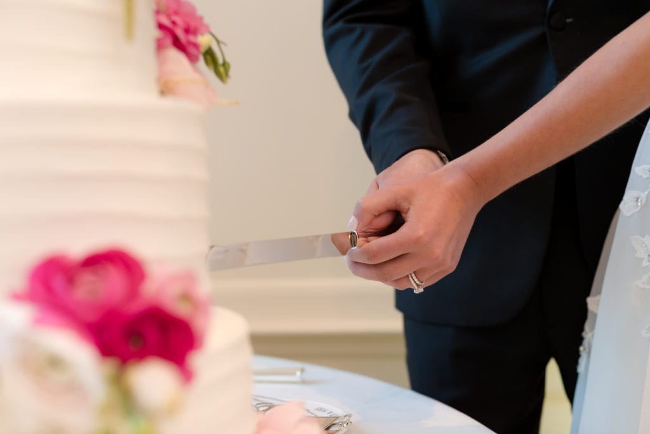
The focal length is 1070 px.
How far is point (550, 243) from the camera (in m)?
1.233
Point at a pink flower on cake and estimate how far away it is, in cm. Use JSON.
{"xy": [84, 283], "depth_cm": 62.3}
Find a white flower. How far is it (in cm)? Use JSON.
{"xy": [155, 386], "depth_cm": 60.4}
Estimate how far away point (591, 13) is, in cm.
115.0
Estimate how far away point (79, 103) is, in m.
0.686
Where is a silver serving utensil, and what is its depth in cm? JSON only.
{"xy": [291, 248], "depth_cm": 92.9}
